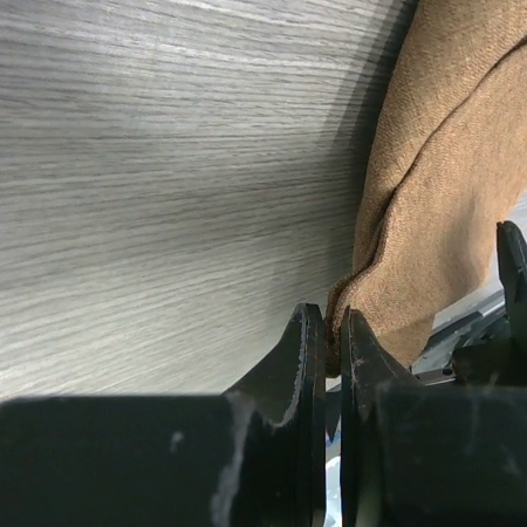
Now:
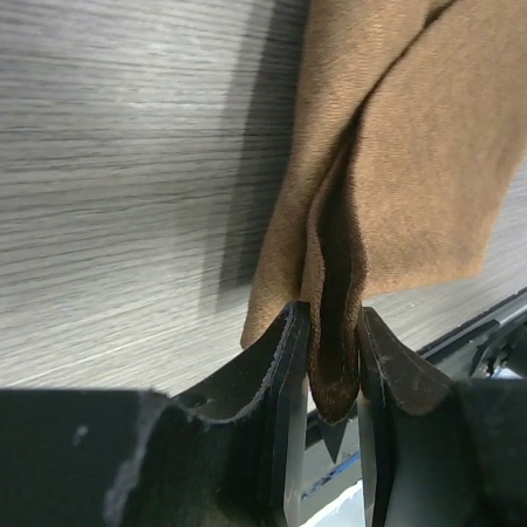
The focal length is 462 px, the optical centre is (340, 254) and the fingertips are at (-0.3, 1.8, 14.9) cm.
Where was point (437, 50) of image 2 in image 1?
[491, 94]
